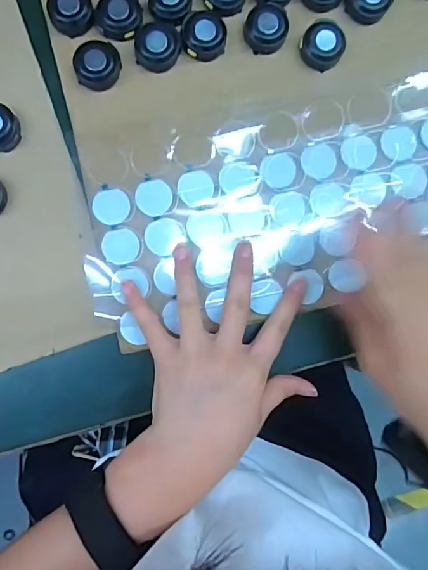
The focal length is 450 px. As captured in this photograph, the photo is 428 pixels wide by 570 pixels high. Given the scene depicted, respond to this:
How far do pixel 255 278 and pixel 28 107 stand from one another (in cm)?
19.3

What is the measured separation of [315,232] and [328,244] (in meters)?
0.01

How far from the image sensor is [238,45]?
0.32 metres

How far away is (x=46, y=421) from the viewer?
0.30 metres

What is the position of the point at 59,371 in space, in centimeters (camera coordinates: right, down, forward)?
(-10.5, 5.9, 30.2)

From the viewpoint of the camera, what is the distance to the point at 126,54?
0.31 metres

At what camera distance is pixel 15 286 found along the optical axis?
0.30 m

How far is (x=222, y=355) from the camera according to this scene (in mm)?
277

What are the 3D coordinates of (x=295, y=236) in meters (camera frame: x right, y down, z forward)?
(0.056, -0.033, 0.315)

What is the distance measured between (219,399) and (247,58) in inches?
9.12

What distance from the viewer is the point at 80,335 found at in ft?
1.00

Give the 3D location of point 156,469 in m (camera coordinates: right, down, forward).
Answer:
(-0.033, 0.108, 0.262)

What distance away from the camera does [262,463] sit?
0.35m

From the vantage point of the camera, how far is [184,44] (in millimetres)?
307

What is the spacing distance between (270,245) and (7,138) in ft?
0.62

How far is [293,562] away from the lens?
218mm

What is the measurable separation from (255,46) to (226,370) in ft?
0.73

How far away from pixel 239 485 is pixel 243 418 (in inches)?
1.83
